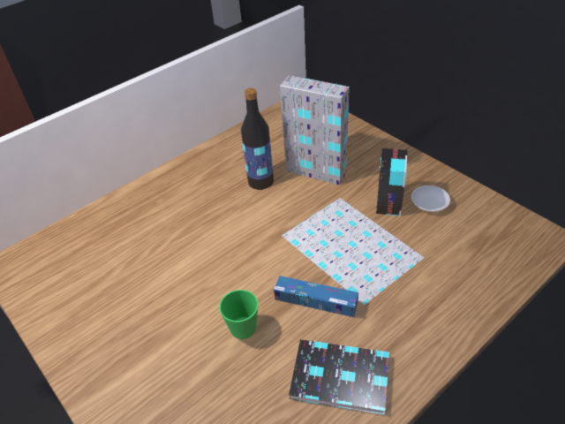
distance camera the bowl located at (430, 198)
Reply in plain English. -> About 1.47 m.
distance camera the bottle located at (256, 145)
Reply in plain English. -> About 1.43 m.
distance camera the spot at pixel (449, 335)
Reply in plain English. -> About 1.17 m.
distance camera the box located at (315, 128)
Reply in plain English. -> About 1.44 m.
distance camera the spot at pixel (48, 307)
Reply in plain English. -> About 1.29 m.
distance camera the spot at pixel (290, 394)
Reply in plain English. -> About 1.08 m.
Between the spot at pixel (435, 297) and the spot at pixel (274, 119), how much farther out is the latter? Reply in plain English. -> 0.55 m behind.
Give the depth of the spot at pixel (165, 228) relative to the camera. Reply in plain English. -> I'd estimate 1.46 m.
